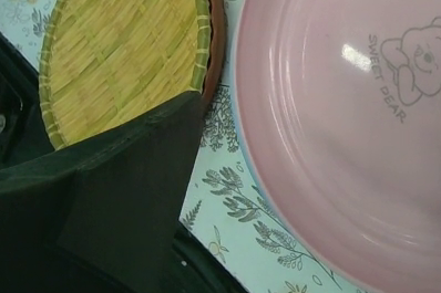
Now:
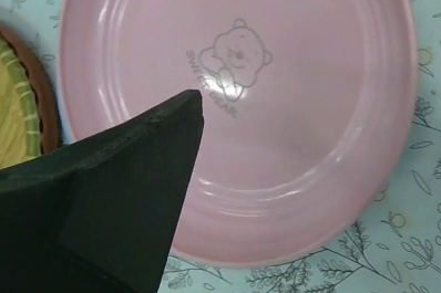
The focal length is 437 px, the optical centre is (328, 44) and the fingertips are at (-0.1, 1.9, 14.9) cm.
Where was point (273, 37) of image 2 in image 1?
out of view
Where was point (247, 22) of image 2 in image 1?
out of view
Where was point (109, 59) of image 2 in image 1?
[288, 17]
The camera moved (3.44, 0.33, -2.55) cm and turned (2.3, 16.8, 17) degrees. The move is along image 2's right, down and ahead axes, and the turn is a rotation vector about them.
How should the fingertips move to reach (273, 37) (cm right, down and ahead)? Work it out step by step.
Match in image 1: out of view, so can't triangulate
Depth by eye ≈ 22.2 cm
Right of the camera = (x − centre x) × depth ÷ focal length = (273 − 328) × 22.2 ÷ 437 = -2.8 cm
Down from the camera = (y − centre y) × depth ÷ focal length = (37 − 44) × 22.2 ÷ 437 = -0.4 cm
Offset = (right, down, depth) − fingertips = (-2.8, -0.4, 22.2) − (-0.1, 1.9, 14.9) = (-2.7, -2.3, 7.3) cm
Between the fingers? no
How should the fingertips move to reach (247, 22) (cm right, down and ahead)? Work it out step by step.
Match in image 1: out of view, so can't triangulate
Depth by eye ≈ 22.7 cm
Right of the camera = (x − centre x) × depth ÷ focal length = (247 − 328) × 22.7 ÷ 437 = -4.2 cm
Down from the camera = (y − centre y) × depth ÷ focal length = (22 − 44) × 22.7 ÷ 437 = -1.1 cm
Offset = (right, down, depth) − fingertips = (-4.2, -1.1, 22.7) − (-0.1, 1.9, 14.9) = (-4.1, -3.0, 7.8) cm
Between the fingers? no
